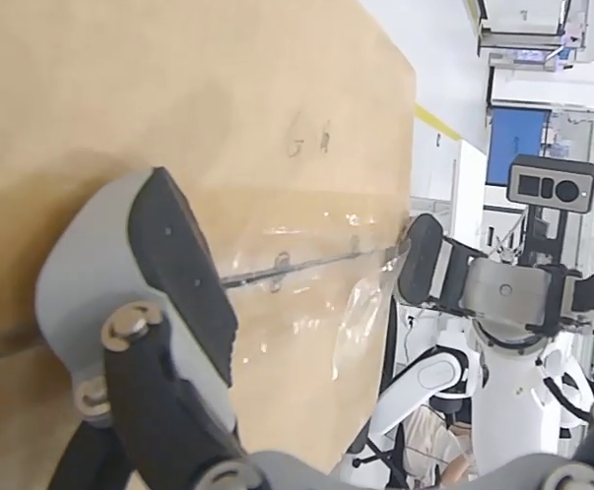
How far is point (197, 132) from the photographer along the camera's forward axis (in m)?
0.13

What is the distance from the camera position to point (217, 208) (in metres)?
0.14

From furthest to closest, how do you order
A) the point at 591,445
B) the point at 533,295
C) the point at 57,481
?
the point at 533,295 > the point at 57,481 > the point at 591,445

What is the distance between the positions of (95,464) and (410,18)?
10.838ft

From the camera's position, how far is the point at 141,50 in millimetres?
106

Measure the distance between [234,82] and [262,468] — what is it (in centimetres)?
10.2

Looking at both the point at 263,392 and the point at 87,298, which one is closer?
the point at 87,298

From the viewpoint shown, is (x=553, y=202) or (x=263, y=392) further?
(x=553, y=202)

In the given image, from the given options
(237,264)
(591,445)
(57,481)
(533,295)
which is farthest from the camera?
(533,295)

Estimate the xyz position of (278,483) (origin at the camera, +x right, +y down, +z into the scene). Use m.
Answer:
(-0.002, 0.033, 0.071)

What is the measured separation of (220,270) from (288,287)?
46 millimetres

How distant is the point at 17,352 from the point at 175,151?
5.3 cm

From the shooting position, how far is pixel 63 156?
0.10 meters

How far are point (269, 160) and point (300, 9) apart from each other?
55 millimetres

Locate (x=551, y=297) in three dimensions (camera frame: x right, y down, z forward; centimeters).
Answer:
(16.0, 3.6, 28.1)

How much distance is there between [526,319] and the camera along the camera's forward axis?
292 mm

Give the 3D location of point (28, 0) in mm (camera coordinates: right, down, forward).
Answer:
(-45, -41, 84)

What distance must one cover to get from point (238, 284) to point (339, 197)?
0.257ft

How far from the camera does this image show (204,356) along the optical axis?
0.10m

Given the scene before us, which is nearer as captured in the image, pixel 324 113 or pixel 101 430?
pixel 101 430

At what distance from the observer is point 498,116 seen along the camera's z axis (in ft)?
20.79

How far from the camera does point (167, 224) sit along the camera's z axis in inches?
4.18

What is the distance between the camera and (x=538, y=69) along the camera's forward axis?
5334mm
